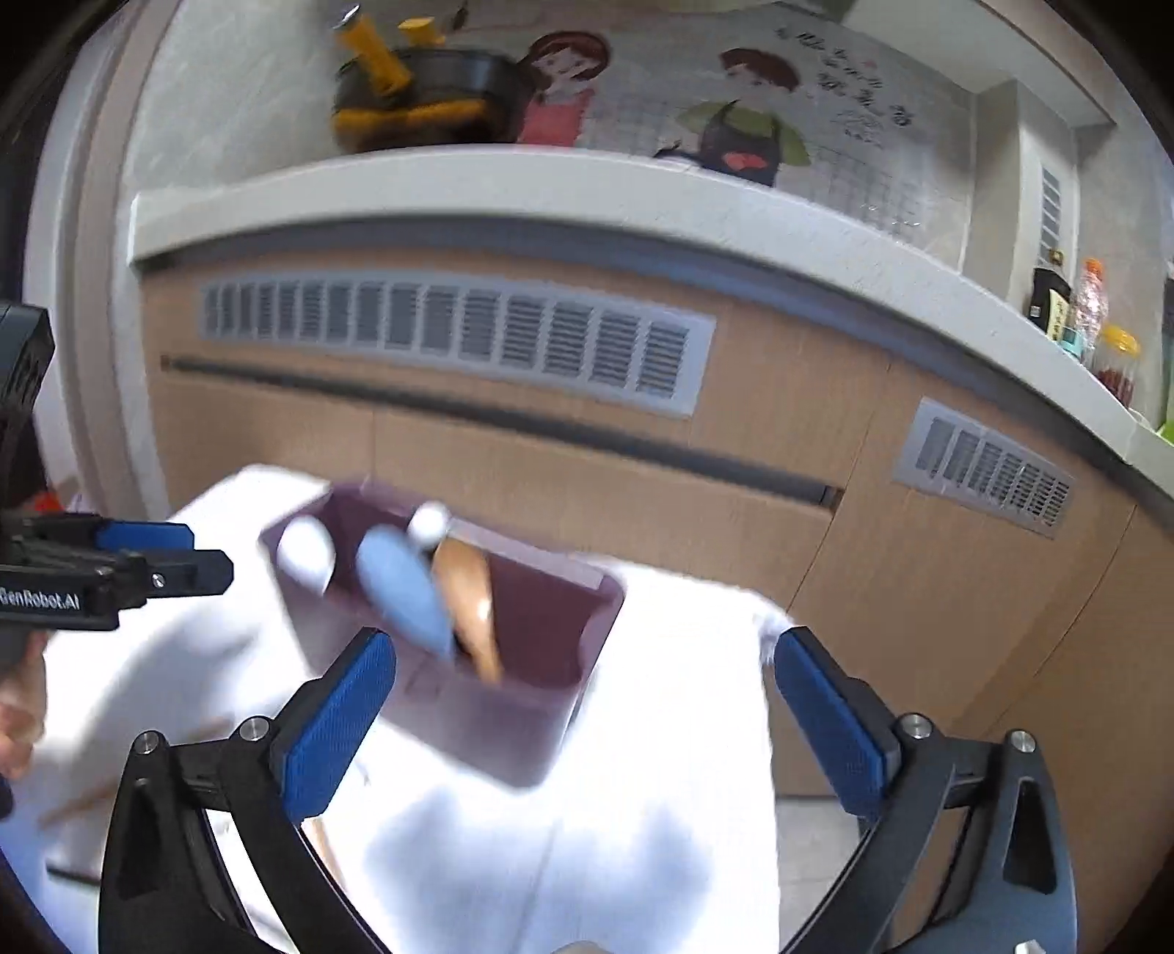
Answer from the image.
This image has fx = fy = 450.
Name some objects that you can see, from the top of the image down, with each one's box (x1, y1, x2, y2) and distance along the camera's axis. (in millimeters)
purple plastic bin: [260, 481, 624, 787], 237 mm
white spoon: [276, 516, 336, 595], 212 mm
blue spoon: [355, 525, 455, 660], 195 mm
wooden spoon: [432, 536, 503, 684], 228 mm
wooden stick: [304, 818, 345, 891], 157 mm

